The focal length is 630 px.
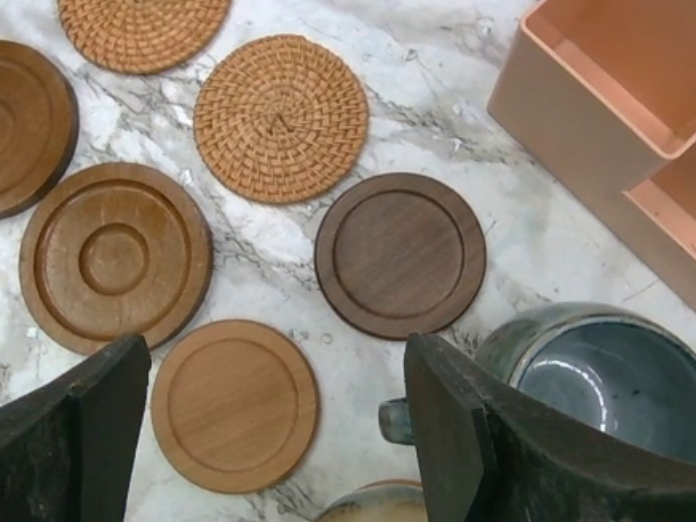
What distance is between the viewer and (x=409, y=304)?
32.9cm

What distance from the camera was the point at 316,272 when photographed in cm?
33.5

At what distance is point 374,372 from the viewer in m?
0.331

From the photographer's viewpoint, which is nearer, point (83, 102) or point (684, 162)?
point (684, 162)

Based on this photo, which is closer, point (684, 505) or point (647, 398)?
point (684, 505)

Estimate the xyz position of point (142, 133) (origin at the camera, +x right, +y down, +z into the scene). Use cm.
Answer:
(-12.0, -7.4, 35.9)

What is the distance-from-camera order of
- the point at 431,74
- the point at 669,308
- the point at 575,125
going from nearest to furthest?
the point at 575,125 → the point at 669,308 → the point at 431,74

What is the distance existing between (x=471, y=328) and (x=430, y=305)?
0.025 m

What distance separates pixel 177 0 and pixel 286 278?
17.9 cm

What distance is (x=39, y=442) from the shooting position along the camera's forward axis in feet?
0.270

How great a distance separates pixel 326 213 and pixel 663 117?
18.4cm

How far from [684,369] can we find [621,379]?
0.062 meters

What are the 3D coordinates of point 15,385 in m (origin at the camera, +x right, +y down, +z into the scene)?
(-0.186, 0.070, 0.338)

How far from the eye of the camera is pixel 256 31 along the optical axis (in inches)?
14.43

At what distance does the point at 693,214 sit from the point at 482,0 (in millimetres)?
162

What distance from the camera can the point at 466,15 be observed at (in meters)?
0.361

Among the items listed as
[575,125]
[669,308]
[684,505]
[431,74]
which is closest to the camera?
[684,505]

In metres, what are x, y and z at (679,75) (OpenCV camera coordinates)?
(0.157, -0.088, 0.309)

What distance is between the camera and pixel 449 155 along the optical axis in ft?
1.143

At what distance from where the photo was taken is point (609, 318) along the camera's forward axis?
0.782 ft

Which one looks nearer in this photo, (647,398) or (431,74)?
(647,398)

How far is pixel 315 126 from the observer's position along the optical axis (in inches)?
13.72

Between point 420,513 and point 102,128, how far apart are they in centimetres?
27.2
